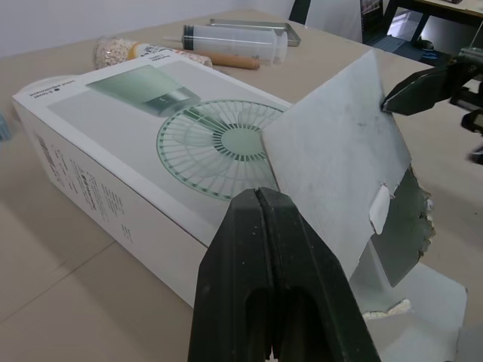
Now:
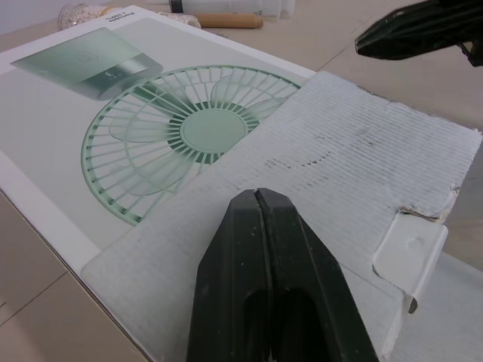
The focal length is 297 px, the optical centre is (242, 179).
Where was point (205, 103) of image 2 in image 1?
[235, 124]
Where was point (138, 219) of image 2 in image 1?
[204, 190]
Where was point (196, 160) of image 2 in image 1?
[235, 158]
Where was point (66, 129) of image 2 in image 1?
[141, 134]
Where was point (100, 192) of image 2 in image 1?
[176, 174]
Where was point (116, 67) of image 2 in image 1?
[167, 95]
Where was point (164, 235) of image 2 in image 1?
[223, 198]
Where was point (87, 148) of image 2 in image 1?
[160, 147]
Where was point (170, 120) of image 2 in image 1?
[213, 133]
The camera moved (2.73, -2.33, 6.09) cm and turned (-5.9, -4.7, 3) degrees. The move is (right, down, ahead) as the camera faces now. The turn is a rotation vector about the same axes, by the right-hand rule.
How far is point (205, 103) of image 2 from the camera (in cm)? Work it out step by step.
In image 1: (235, 124)
Lens distortion: small
Corrected for the turn = (235, 124) rotated by (5.9, 4.7, -3) degrees = (256, 91)
Parallax in x = 256 − 205 = 51 px
Pixels from centre = 256 − 242 = 14 px
Depth = (focal length × move right − pixels from centre × move ahead) ÷ parallax = (297 × 2.73 − 14 × 6.09) ÷ 51 = (810.81 − 85.26) ÷ 51 = 725.55 ÷ 51 = 14.2 cm
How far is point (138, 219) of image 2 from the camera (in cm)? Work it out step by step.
In image 1: (204, 190)
Lens distortion: small
Corrected for the turn = (204, 190) rotated by (5.9, 4.7, -3) degrees = (228, 161)
Parallax in x = 228 − 138 = 90 px
Pixels from centre = 228 − 242 = -14 px
Depth = (focal length × move right − pixels from centre × move ahead) ÷ parallax = (297 × 2.73 − (-14) × 6.09) ÷ 90 = (810.81 − (-85.26)) ÷ 90 = 896.07 ÷ 90 = 10.0 cm
